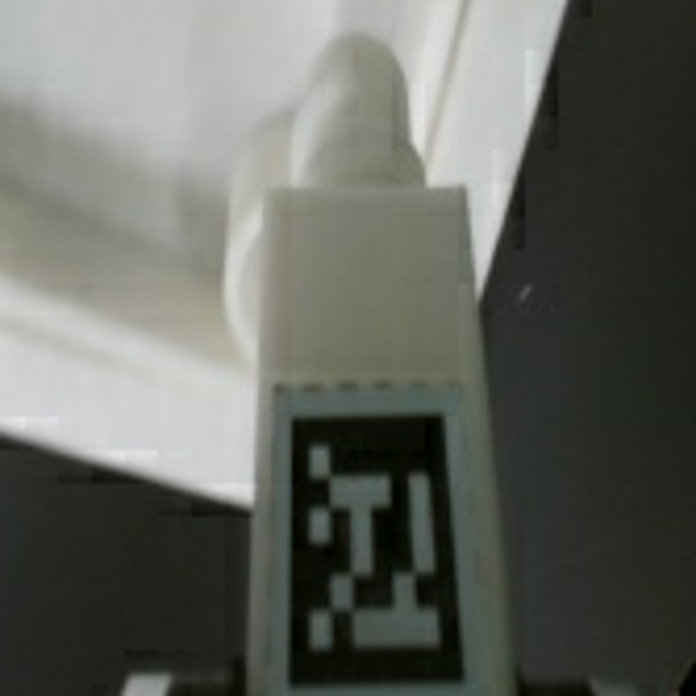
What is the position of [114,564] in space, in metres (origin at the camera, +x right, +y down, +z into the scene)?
(-0.084, 0.044, 0.234)

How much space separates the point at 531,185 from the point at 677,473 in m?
0.094

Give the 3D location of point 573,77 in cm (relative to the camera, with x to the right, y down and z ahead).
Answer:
(6.2, -4.2, 18.6)

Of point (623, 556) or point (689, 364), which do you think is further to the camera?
point (623, 556)

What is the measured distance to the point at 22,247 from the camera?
0.170 m

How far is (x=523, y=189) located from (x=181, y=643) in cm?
15.7

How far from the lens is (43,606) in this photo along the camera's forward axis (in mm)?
238

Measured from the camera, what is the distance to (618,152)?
7.70 inches

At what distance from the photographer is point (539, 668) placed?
271 millimetres

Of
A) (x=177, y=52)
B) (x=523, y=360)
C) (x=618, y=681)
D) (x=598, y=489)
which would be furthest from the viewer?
(x=618, y=681)

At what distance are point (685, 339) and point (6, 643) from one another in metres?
0.249

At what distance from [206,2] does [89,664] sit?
158 mm

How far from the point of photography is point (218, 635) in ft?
0.823

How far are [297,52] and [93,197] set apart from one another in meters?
0.062

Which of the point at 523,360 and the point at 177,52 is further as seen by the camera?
the point at 523,360

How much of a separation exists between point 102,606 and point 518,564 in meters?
0.156

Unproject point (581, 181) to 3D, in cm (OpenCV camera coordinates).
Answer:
(6.9, -2.8, 19.8)

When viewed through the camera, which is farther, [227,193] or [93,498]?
[93,498]

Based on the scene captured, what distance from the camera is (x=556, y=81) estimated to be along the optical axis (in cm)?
18.6

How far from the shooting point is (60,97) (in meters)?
0.174

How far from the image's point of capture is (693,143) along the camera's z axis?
197 millimetres

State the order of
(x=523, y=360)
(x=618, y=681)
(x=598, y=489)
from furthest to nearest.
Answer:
(x=618, y=681), (x=598, y=489), (x=523, y=360)

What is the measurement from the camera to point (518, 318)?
0.696 ft
